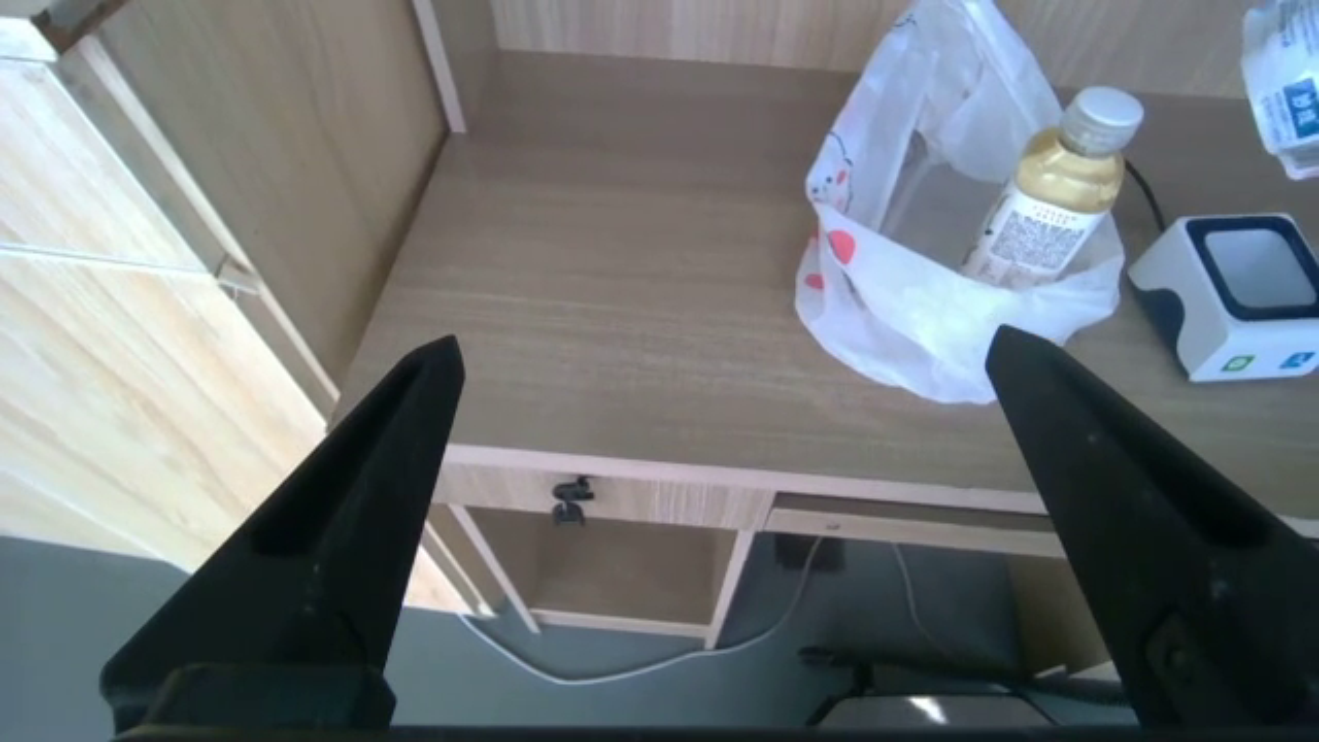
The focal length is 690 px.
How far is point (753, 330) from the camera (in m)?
0.514
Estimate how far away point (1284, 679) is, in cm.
6.9
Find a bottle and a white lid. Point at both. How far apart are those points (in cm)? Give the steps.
Bottle: at (1060, 192), depth ≈ 41.6 cm
White lid: at (1105, 114), depth ≈ 38.7 cm
Gap across the image ≈ 3.8 cm
Depth gap = 41.6 − 38.7 = 2.9 cm
Distance = √(gap across the image² + depth gap²) = √(3.8² + 2.9²) = 4.8 cm
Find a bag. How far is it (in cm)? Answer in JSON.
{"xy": [951, 106], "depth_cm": 59.6}
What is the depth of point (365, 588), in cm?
9.1
